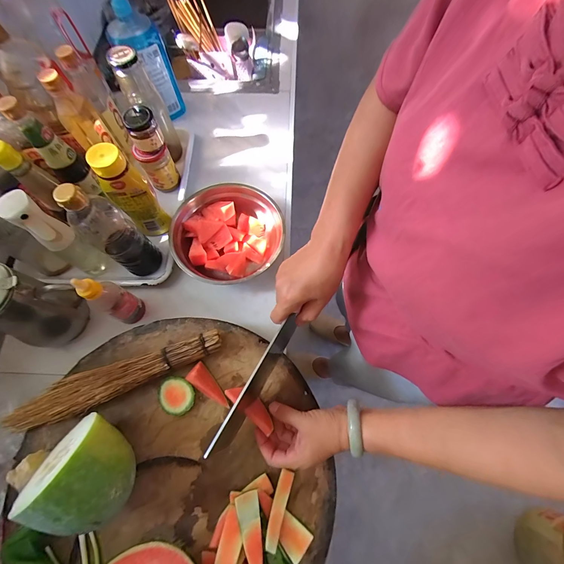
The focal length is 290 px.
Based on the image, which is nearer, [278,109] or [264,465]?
[264,465]

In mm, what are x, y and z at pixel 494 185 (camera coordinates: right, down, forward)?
(138, -63, 187)

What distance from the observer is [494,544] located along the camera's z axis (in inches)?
42.76

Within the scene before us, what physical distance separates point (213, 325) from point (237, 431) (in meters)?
0.170

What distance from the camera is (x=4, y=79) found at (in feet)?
1.666

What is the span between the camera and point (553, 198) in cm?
15.6

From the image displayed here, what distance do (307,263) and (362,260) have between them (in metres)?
0.088

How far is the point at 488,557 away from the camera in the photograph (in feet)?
3.530

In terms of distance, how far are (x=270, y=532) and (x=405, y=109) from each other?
525 millimetres

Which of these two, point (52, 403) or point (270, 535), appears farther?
point (52, 403)

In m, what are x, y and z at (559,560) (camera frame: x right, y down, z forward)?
(0.833, 0.836, 0.862)

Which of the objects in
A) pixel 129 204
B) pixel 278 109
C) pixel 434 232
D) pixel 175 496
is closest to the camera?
pixel 434 232

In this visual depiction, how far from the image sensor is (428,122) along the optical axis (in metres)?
0.235

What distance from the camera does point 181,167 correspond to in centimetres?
72.5

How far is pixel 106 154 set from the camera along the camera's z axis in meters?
0.461

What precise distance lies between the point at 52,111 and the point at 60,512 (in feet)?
2.163

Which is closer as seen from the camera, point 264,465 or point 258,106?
point 264,465

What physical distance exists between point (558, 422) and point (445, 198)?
24.8cm

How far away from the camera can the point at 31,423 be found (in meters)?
0.426

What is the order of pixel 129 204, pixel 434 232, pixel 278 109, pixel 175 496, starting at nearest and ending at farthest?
pixel 434 232 < pixel 175 496 < pixel 129 204 < pixel 278 109

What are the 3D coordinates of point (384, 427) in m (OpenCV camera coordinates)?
(0.125, 0.178, 0.350)

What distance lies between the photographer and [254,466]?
1.404 feet

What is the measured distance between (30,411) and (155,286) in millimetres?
277
